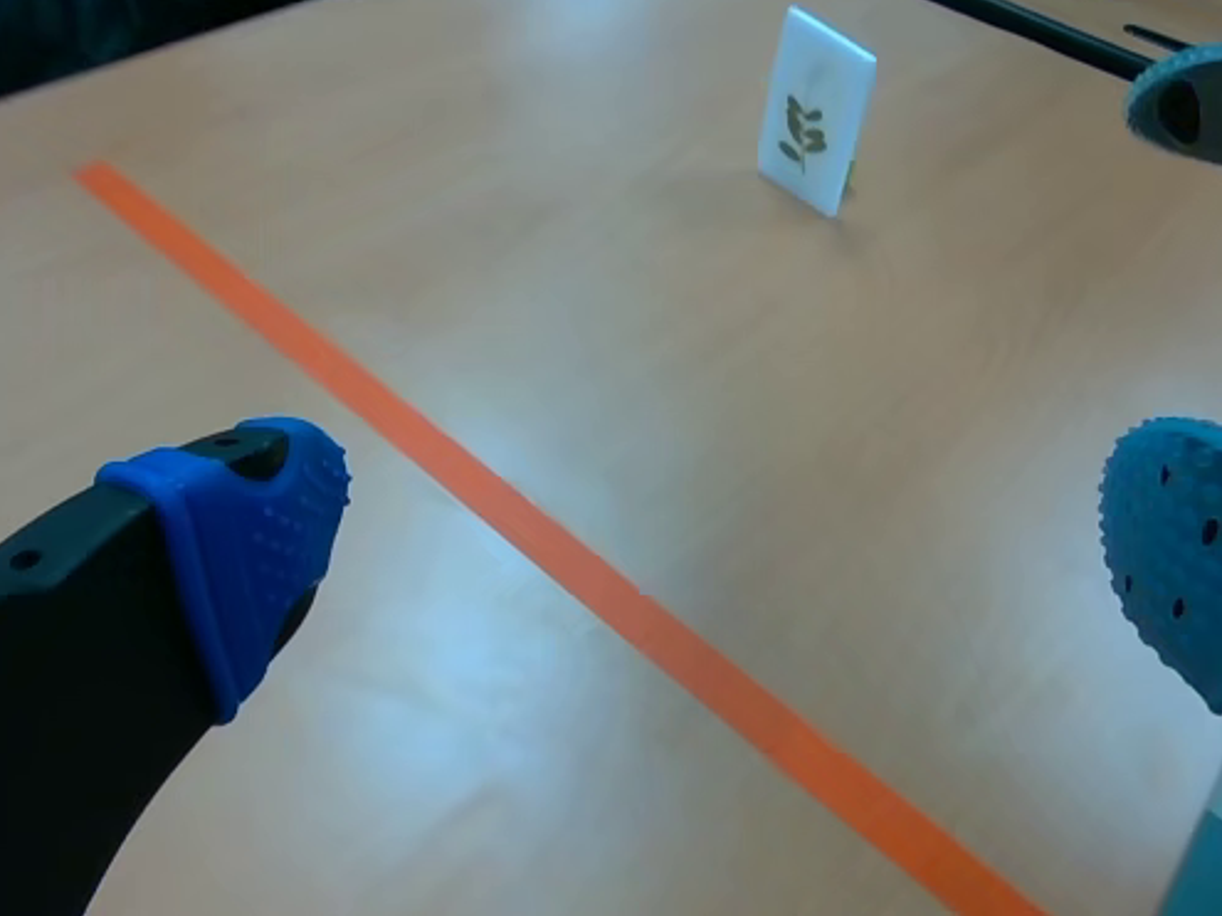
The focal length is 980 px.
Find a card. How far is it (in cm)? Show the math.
Location: (823, 75)
Edges: (792, 191), (835, 31)
Size in pixels = √((835 − 792)² + (191 − 31)²) = 166 px
Real size ≈ 8.7 cm
Distance from the camera = focal length × real size / size in pixels = 980 × 8.7 / 166 = 51.4 cm
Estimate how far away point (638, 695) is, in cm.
33.6
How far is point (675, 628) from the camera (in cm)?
35.4
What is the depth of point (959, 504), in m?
0.400
